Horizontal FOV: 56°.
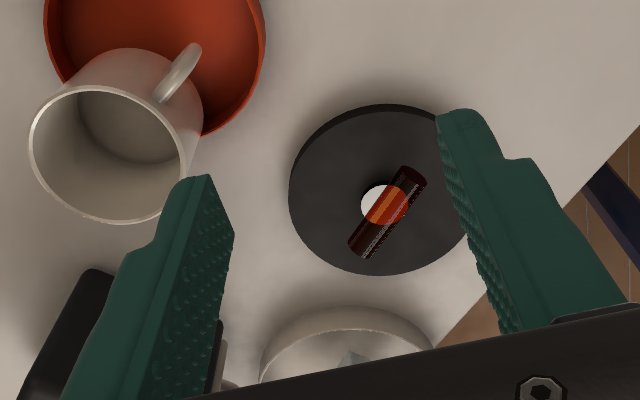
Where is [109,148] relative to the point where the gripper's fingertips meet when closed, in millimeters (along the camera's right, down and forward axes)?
(-181, -38, 357)

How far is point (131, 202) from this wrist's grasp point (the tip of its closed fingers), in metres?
0.35

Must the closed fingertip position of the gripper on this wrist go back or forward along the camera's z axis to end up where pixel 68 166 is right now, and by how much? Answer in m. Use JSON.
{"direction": "forward", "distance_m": 0.309}

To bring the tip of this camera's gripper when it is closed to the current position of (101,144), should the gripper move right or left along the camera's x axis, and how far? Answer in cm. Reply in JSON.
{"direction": "left", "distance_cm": 18.7}

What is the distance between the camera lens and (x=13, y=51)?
1.661 feet

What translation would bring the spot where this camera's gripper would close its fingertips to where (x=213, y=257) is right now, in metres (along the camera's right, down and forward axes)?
(-0.027, 0.019, -0.015)

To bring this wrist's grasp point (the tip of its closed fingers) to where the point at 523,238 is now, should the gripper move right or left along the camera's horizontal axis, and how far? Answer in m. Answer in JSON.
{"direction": "right", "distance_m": 0.030}

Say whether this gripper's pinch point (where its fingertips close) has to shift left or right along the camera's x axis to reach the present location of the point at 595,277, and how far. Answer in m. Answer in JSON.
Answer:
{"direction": "right", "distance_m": 0.037}

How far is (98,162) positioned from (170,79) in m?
0.13

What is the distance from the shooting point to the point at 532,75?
1.698 ft

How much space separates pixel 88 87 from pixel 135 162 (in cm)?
13.2

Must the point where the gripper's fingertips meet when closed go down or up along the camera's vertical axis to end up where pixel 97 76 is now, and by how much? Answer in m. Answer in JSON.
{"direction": "up", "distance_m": 0.078}

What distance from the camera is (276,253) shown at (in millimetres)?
617

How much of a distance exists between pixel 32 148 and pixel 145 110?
0.10 meters

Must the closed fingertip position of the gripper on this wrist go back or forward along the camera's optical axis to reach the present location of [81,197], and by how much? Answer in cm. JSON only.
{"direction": "forward", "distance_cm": 30.1}

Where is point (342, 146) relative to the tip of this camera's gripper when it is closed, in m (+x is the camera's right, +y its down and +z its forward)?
(0.018, -0.042, 0.380)

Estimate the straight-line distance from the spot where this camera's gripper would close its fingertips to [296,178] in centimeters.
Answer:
39.8

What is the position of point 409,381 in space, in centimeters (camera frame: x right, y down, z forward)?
(0.9, 1.9, 6.2)

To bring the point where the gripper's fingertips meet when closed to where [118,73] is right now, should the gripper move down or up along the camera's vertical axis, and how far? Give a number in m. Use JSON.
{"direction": "up", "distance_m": 0.082}

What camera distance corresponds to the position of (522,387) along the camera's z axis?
5.8 cm
